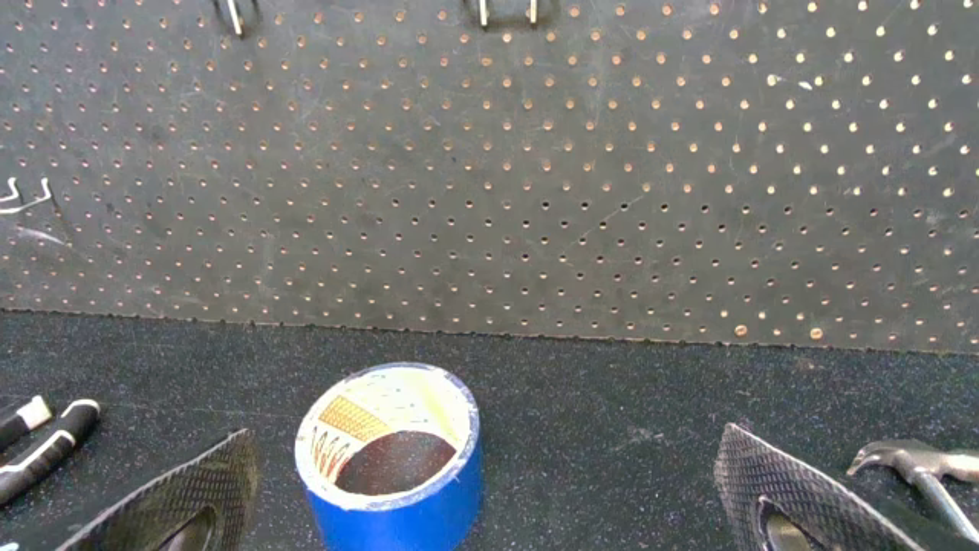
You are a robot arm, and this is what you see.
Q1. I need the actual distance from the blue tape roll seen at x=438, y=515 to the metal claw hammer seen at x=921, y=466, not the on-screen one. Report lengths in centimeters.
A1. Somewhere around 24.9 cm.

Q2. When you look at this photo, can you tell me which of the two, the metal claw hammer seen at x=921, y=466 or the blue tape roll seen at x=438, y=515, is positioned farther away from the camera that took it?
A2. That would be the metal claw hammer.

